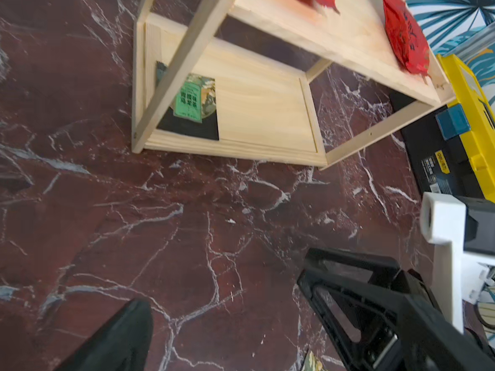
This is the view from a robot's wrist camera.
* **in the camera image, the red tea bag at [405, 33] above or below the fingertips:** Above
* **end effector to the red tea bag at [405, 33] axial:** 26.7 cm
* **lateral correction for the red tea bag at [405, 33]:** Right
